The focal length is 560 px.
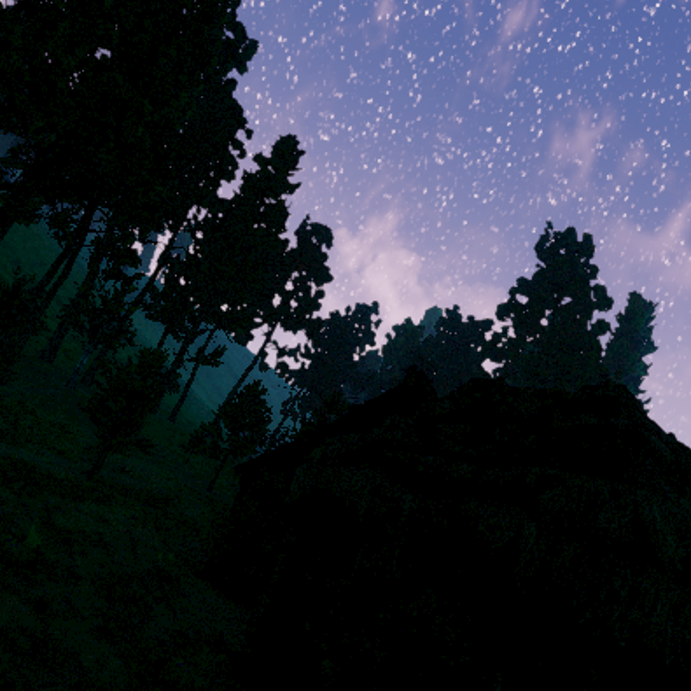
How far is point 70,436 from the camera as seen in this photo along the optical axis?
109 feet

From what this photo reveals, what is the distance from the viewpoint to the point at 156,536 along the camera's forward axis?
15.3 m

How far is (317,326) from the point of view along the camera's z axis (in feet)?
226

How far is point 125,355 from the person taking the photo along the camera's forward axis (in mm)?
75840

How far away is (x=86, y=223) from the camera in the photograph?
38.5 m

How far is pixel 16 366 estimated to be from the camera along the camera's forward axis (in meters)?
45.1

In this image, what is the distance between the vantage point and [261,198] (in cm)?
6012

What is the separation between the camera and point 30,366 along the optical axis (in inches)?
1840

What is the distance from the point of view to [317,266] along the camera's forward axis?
6981cm
